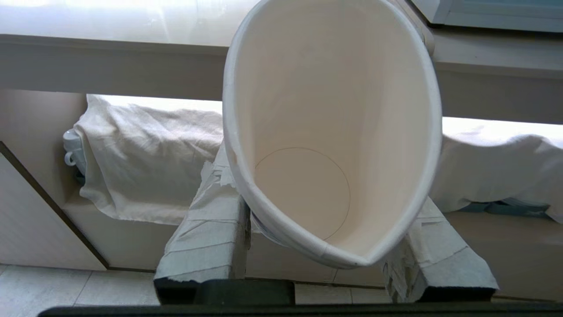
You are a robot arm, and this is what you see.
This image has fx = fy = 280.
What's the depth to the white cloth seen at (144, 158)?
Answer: 77.7 cm
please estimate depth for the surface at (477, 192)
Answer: 76.9 cm
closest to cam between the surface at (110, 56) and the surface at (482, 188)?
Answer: The surface at (110, 56)
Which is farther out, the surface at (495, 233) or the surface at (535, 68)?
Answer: The surface at (495, 233)
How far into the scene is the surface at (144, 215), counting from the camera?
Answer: 79.4 cm
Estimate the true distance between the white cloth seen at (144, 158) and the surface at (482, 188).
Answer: 91.5 cm
